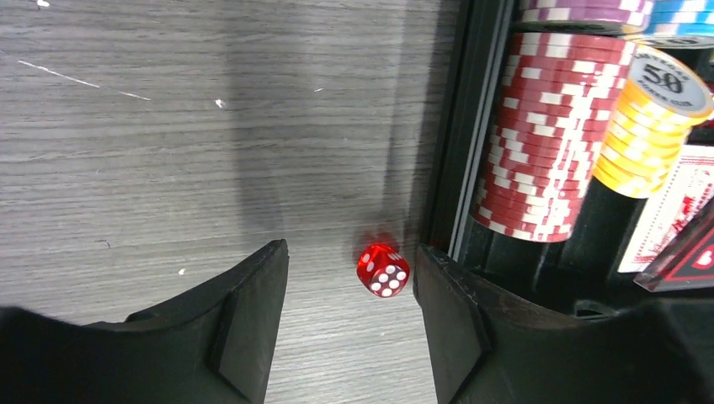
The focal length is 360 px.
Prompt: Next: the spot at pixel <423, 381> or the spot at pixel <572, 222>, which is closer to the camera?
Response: the spot at pixel <572, 222>

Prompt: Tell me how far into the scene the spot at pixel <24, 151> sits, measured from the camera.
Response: roughly 4.9 inches

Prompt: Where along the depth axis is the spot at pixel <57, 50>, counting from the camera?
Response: roughly 4.5 inches

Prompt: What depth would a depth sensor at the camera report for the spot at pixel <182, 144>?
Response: roughly 5.3 inches

